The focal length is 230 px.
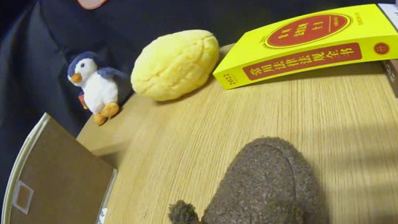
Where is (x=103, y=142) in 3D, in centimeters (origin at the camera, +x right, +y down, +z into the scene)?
(-24.2, 6.3, 53.2)

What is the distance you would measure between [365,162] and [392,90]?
0.389 ft

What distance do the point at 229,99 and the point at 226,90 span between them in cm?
3.2

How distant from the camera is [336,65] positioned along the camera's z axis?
275 millimetres

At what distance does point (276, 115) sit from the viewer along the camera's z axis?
260mm

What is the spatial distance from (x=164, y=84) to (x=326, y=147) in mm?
296

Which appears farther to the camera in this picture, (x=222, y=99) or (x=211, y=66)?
(x=211, y=66)

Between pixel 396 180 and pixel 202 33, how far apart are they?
0.397 m

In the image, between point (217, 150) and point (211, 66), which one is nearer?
point (217, 150)

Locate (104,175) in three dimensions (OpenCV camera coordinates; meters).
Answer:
(-0.172, 0.105, 0.362)

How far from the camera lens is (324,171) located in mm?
170

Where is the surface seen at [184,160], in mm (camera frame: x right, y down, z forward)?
(-21, 70, 297)

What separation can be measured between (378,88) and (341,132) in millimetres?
90

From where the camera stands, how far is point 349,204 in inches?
5.29

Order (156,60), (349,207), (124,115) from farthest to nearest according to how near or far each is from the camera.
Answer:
(124,115) → (156,60) → (349,207)

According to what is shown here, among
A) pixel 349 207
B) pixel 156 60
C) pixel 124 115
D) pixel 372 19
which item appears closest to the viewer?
pixel 349 207

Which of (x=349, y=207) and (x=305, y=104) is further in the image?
(x=305, y=104)

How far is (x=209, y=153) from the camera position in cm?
27.6

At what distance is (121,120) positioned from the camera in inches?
21.82

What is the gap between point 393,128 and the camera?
15.7 centimetres

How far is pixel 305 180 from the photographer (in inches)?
5.61

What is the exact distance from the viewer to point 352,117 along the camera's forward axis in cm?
19.5

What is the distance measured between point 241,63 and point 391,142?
0.233m
